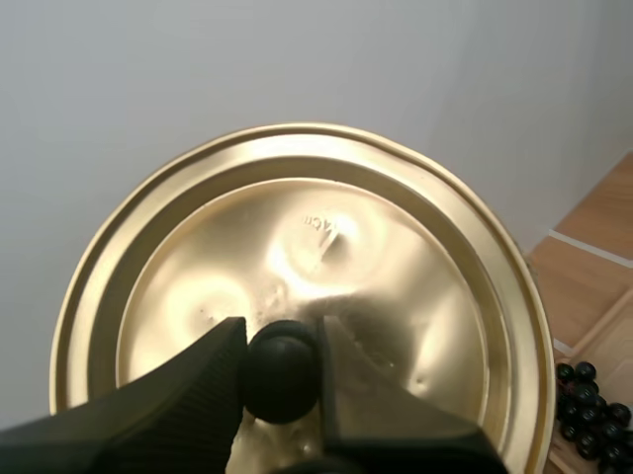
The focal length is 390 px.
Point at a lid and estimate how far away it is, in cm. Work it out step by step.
Pixel: (300, 221)
Edge pixels: (84, 254), (543, 314)
Span in pixels = √((543 − 84)² + (314 − 254)²) = 463 px
Real span ≈ 16.1 cm
Distance from the camera = focal length × real span ÷ span in pixels = 390 × 16.1 ÷ 463 = 13.6 cm
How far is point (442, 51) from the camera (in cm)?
38.2
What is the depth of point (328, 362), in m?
0.089
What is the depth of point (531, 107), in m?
0.493
